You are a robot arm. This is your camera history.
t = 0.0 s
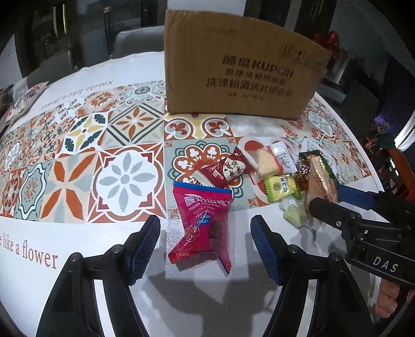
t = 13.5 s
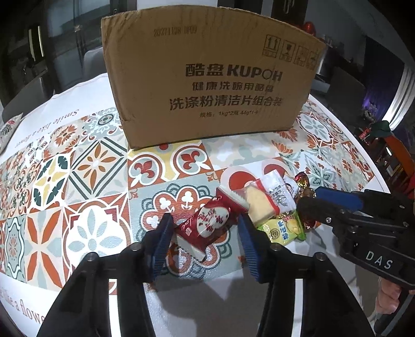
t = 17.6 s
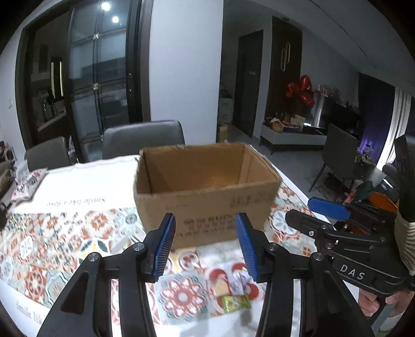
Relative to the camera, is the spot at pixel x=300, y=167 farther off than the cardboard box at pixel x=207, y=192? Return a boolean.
True
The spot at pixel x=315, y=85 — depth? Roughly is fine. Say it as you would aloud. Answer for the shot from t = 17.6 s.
Two hundred twelve centimetres
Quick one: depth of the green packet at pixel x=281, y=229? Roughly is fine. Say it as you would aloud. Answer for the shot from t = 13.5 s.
Twelve centimetres
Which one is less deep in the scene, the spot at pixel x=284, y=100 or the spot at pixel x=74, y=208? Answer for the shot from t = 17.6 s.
The spot at pixel x=74, y=208
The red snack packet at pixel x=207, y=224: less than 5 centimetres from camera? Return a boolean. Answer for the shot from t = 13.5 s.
False
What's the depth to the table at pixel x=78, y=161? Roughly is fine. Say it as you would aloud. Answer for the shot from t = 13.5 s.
Sixteen centimetres
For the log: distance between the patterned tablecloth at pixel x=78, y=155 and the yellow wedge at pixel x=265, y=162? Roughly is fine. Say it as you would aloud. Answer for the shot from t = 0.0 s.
Twenty-four centimetres
